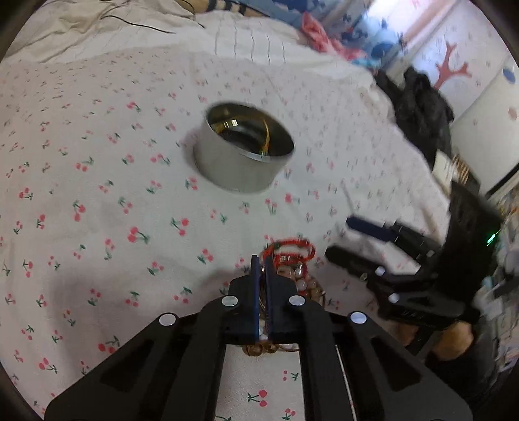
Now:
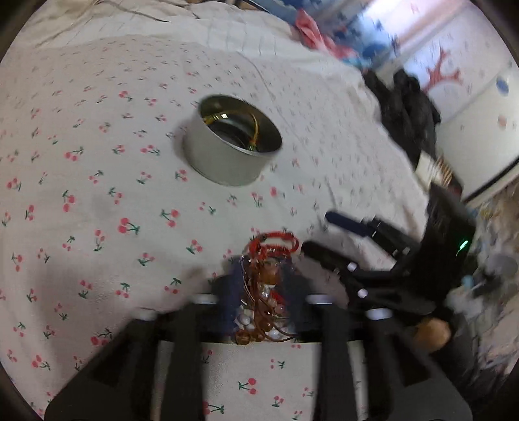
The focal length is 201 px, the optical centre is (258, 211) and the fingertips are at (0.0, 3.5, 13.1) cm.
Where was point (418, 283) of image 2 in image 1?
[446, 285]
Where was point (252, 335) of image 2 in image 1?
[264, 346]
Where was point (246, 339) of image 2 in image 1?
[258, 351]
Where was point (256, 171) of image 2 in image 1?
[269, 178]
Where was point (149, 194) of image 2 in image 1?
[159, 203]
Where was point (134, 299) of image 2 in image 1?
[143, 308]
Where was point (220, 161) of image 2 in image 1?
[230, 167]
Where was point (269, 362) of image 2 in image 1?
[282, 373]
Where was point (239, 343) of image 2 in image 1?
[251, 354]
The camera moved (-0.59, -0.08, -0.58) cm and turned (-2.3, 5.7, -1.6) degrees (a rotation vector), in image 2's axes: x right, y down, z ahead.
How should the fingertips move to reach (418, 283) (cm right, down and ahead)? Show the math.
Same point in image 1: (446, 285)
Lens distortion: too large to triangulate
Estimated depth ≈ 12.4 cm
Right of the camera ≈ 14.0 cm
Down from the camera ≈ 6.3 cm
Offset = (right, down, depth) - fingertips = (14.0, 6.3, 12.4) - (0.0, 3.5, 13.1) = (14.0, 2.8, -0.7) cm
Would the fingertips close on that exact spot? no
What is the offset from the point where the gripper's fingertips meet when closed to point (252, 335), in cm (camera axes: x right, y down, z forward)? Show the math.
Same point in image 1: (264, 346)
Lens distortion: too large to triangulate
Estimated depth ≈ 13.6 cm
Right of the camera ≈ -0.4 cm
Down from the camera ≈ 9.8 cm
Offset = (right, down, depth) - fingertips = (-0.4, 9.8, 13.6) - (0.0, 3.5, 13.1) = (-0.4, 6.3, 0.5) cm
Would the fingertips close on that exact spot? no
